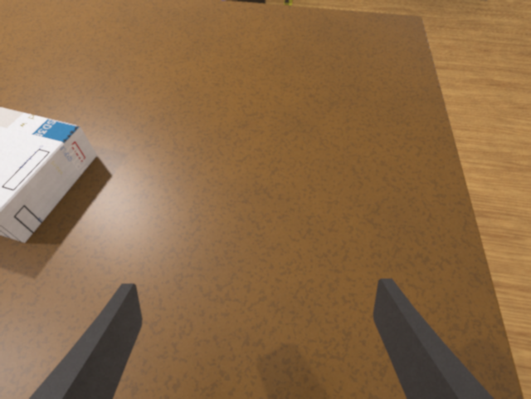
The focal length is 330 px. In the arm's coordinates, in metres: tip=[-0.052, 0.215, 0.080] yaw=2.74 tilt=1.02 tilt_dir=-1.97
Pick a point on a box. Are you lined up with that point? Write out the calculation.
Box: at (36, 169)
Spot straight below the gripper: (259, 337)
Offset right in the image ≈ -0.113 m
Offset up in the image ≈ 0.078 m
Image right, in the arm's axes = (cos(yaw), sin(yaw)) = (cos(2.74), sin(2.74)) = (-0.920, 0.391)
Image up, in the arm's axes = (-sin(yaw), cos(yaw)) = (-0.391, -0.920)
Move = offset right * image right + offset up * image up = -0.113 * (-0.920, 0.391) + 0.078 * (-0.391, -0.920) = (0.073, -0.116) m
Goal = tip + move = (-0.052, 0.215) + (0.073, -0.116) = (0.021, 0.099) m
Length of the move = sqrt(0.073^2 + (-0.116)^2) = 0.137 m
Lined up (within 0.02 m)? 0.137 >= 0.02, so no
